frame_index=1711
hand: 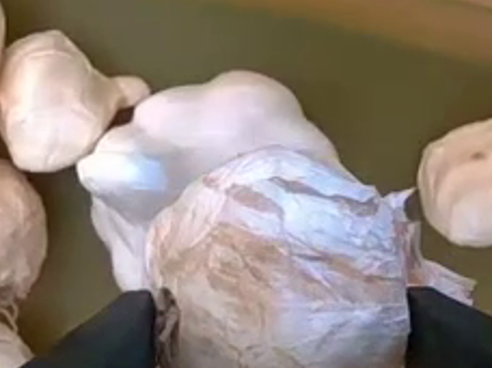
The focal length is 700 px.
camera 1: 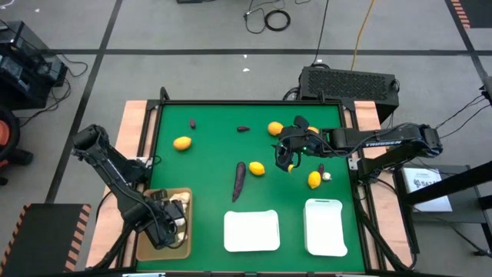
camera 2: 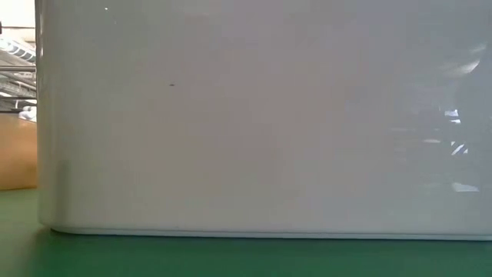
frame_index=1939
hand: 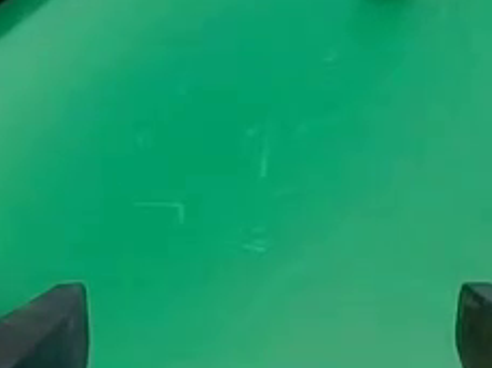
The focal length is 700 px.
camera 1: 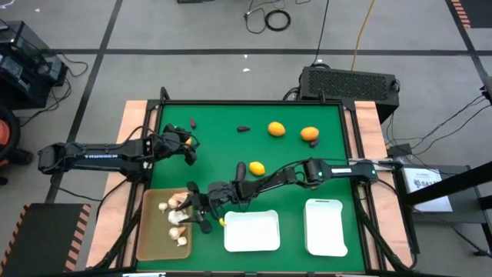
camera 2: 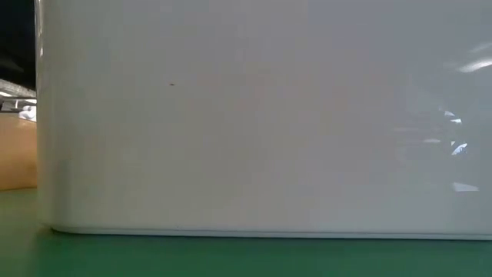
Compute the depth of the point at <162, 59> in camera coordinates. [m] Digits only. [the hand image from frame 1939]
0.28
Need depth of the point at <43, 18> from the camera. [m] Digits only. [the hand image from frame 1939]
0.30
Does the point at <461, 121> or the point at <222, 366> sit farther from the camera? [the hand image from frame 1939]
point at <461, 121>
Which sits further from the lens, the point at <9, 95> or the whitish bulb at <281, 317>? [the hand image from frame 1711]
point at <9, 95>
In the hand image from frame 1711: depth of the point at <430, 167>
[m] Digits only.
0.18
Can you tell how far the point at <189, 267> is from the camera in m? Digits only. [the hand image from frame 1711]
0.10
